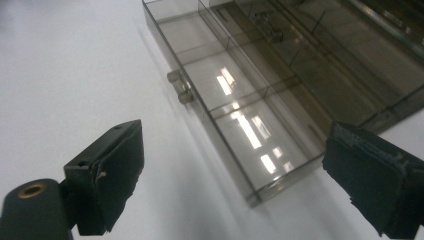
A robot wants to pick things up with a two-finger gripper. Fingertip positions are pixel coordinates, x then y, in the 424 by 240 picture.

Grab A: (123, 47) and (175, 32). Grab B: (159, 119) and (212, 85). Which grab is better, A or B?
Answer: B

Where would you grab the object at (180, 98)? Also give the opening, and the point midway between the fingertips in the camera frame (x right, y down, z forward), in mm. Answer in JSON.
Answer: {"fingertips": [[166, 106], [201, 91]], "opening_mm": 36, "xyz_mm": [-24, -19, 197]}

